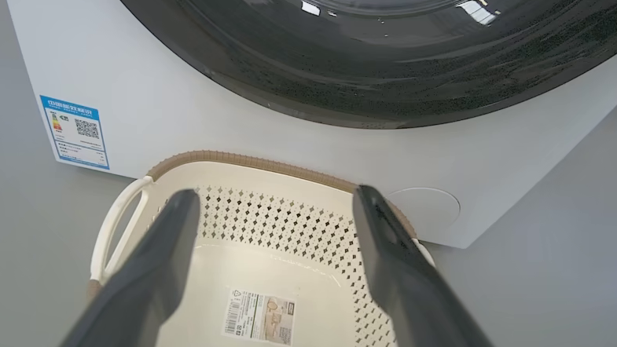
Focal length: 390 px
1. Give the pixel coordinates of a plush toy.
I don't see any plush toy in this image.
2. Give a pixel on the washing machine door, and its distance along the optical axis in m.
(334, 70), 0.311 m
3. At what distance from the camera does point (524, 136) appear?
0.393 m
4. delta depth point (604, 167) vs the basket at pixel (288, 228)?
0.369 m
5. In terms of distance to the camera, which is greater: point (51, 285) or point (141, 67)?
point (51, 285)
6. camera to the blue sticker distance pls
0.421 m
